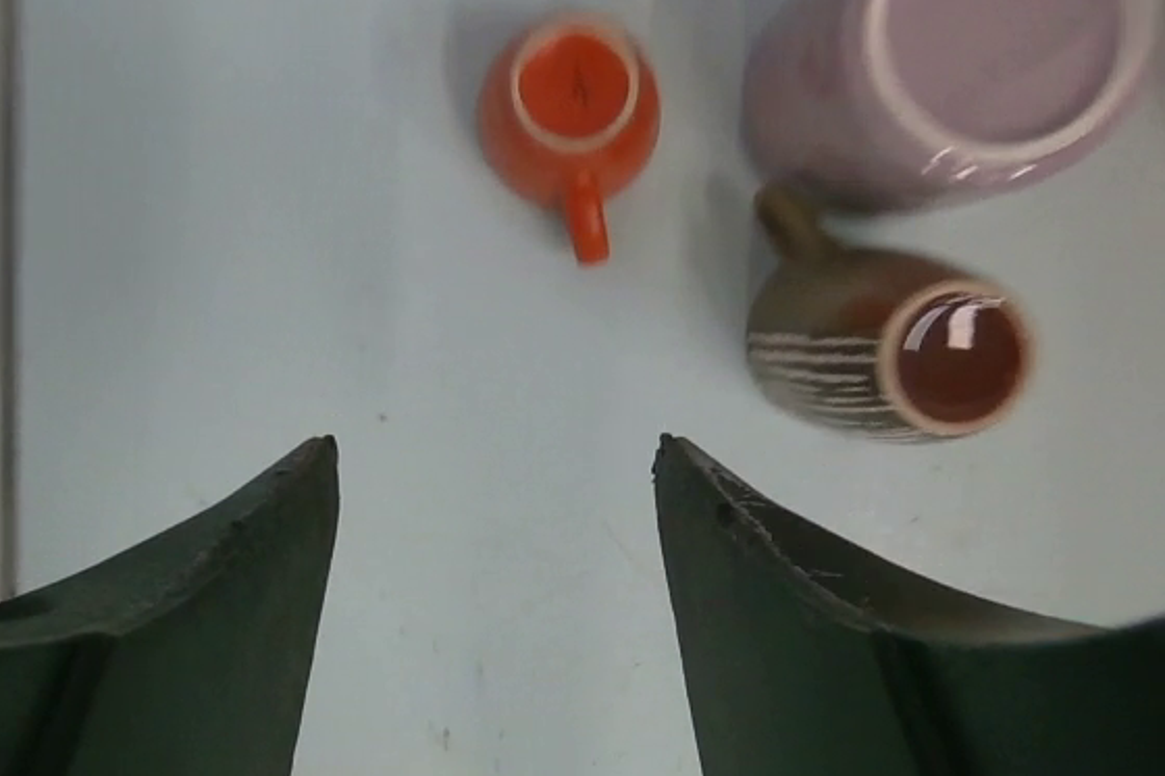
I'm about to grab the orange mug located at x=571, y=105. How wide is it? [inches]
2.3 in
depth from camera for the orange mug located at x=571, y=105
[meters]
0.244 m
